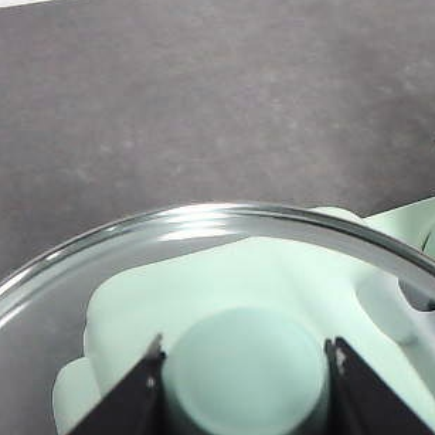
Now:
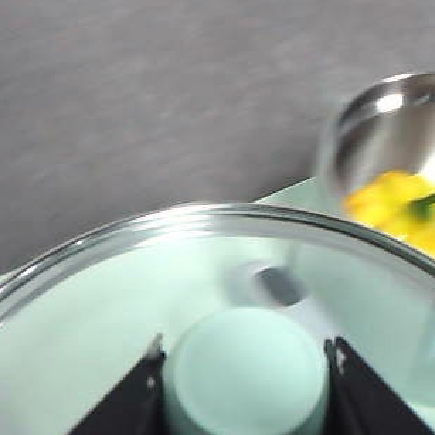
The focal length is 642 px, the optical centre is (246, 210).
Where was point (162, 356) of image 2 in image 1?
on the gripper
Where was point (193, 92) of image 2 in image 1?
[321, 106]
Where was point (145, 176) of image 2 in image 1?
[274, 180]
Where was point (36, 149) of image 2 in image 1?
[176, 146]
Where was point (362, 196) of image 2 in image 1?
out of view
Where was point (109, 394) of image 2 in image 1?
on the gripper
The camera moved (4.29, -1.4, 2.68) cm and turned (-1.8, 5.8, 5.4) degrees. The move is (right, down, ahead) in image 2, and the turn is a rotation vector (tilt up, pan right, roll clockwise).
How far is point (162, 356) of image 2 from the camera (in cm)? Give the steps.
Same point in image 1: it moves with the camera, so can't triangulate
Depth ≈ 11.4 cm
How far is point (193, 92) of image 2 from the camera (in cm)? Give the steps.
Same point in image 1: (321, 106)
Lens distortion: small
Corrected for the turn = (321, 106) rotated by (1.8, -5.8, -5.4) degrees = (245, 82)
Shift in x = 245 - 193 = 52 px
Pixels from centre = 245 - 246 = -1 px
Depth = (focal length · move right - pixels from centre · move ahead) / shift = (642 · 4.29 - (-1) · 2.68) / 52 = (2754.18 - (-2.68)) / 52 = 2756.86 / 52 = 53.0 cm
